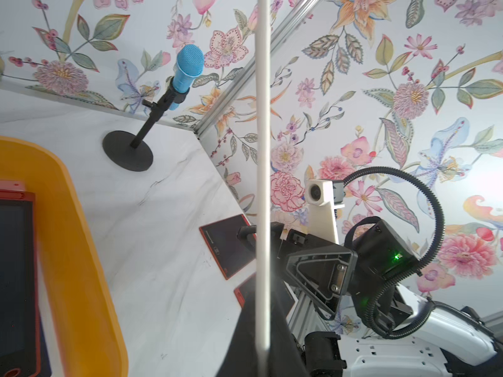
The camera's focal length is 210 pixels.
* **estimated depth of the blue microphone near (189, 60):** 37.7 cm
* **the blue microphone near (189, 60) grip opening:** 4.7 cm
